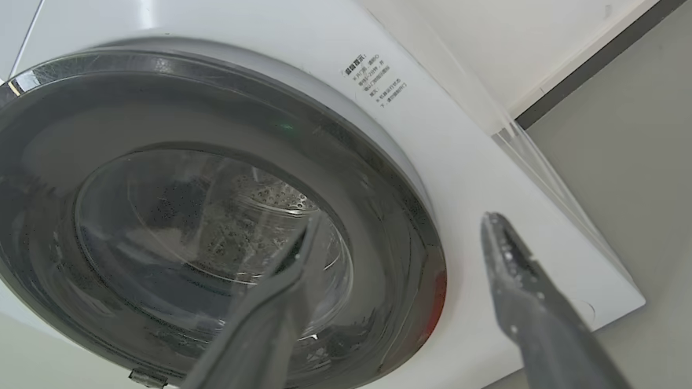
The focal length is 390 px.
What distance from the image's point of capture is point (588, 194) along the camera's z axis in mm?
694

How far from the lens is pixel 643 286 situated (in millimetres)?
513

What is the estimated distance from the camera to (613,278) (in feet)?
1.463

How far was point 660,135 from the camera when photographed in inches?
24.71

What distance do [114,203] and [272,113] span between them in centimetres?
26.2

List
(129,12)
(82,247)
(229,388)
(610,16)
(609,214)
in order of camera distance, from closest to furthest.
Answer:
1. (229,388)
2. (129,12)
3. (82,247)
4. (609,214)
5. (610,16)

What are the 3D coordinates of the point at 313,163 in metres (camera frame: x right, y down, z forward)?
(-0.027, -0.026, 0.331)

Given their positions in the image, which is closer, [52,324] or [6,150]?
[6,150]

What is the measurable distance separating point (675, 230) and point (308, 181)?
562mm

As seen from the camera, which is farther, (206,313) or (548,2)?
(548,2)

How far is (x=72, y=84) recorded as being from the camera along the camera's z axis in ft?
1.016

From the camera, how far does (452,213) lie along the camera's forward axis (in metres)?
0.401

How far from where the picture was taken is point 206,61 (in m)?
0.286

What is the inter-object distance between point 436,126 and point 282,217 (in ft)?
0.764

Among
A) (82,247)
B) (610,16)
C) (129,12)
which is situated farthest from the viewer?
(610,16)

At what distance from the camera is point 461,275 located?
45.5 centimetres

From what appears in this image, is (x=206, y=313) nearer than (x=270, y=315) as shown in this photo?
No

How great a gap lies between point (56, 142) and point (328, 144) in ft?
0.782

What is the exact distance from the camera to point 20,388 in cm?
118.7

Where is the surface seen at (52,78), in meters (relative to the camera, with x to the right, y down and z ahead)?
(-0.216, -0.085, 0.309)

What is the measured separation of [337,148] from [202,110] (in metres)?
0.108

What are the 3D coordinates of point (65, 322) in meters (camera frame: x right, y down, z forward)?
(-0.345, 0.159, 0.509)

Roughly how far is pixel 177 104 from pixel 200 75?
38 mm
